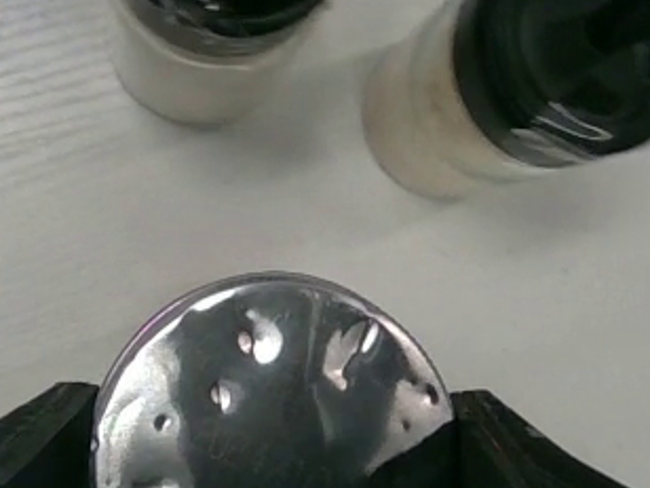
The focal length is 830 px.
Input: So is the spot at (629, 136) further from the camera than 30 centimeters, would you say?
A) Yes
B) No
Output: B
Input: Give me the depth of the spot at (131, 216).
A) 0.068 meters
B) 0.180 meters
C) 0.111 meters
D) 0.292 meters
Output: D
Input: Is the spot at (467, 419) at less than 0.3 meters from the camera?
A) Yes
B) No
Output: A
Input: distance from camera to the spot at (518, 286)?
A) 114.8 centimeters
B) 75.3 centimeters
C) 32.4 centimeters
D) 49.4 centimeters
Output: C
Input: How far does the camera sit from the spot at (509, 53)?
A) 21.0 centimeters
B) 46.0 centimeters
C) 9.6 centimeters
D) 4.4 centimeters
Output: A
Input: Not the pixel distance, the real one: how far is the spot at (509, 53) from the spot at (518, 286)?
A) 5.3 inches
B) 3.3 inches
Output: A
